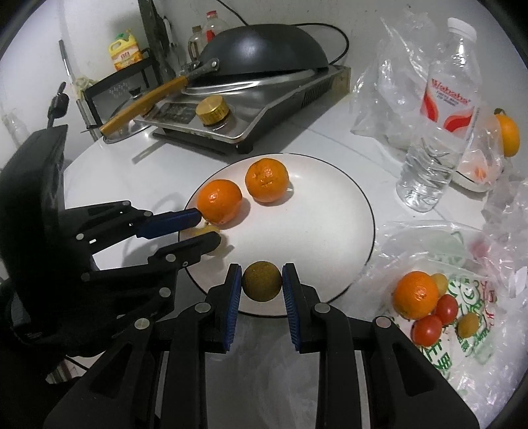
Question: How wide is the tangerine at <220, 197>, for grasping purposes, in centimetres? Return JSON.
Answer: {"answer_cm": 4.0}

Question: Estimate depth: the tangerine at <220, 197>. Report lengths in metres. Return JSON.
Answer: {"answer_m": 0.177}

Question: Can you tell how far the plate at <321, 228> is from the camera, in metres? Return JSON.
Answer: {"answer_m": 0.188}

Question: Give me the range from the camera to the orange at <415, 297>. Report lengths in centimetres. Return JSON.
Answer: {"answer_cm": 10.9}

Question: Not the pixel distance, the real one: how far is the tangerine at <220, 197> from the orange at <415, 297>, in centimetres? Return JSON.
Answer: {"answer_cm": 18.1}

